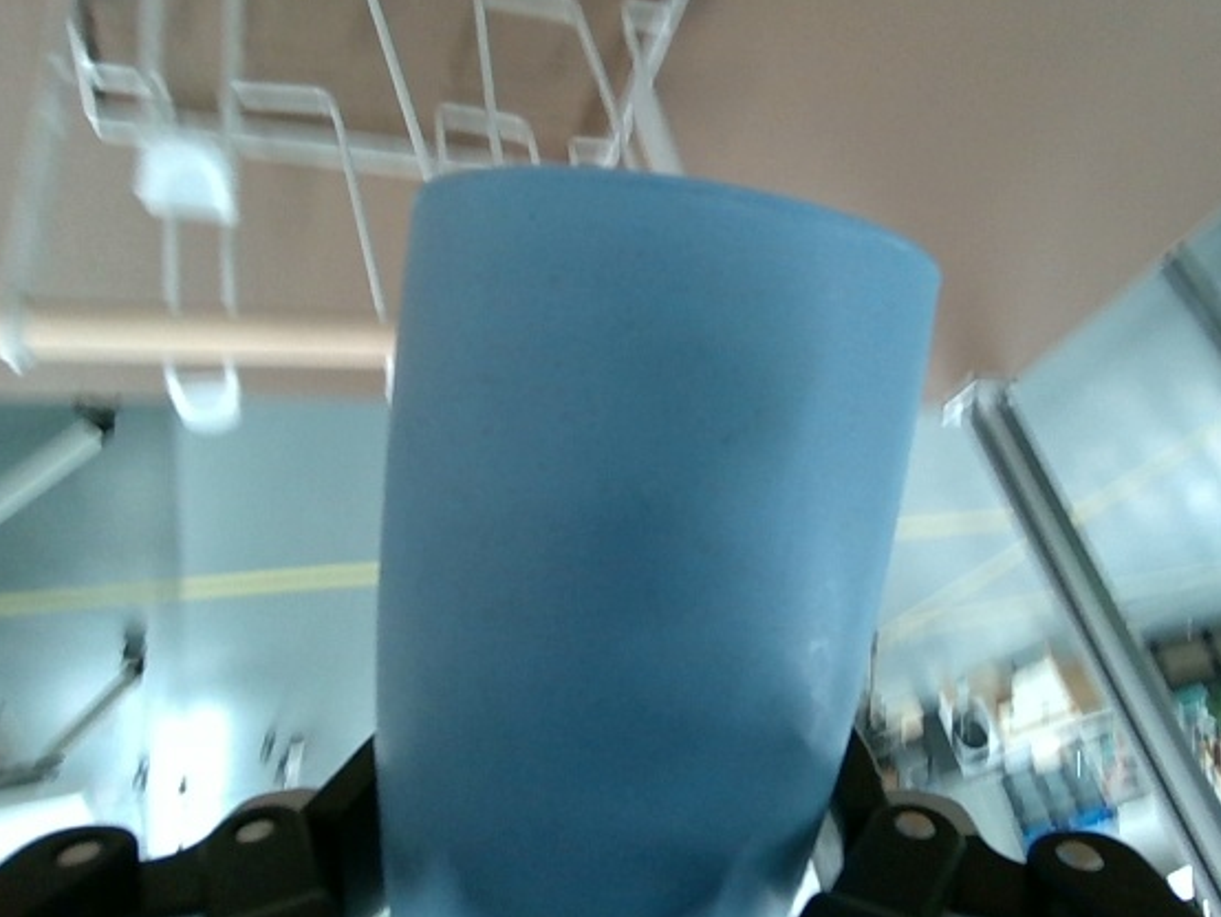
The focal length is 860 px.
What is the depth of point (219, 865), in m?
0.10
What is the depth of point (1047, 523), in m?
0.80
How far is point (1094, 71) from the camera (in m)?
0.51
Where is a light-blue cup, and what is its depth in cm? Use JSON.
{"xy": [651, 552], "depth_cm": 8.9}
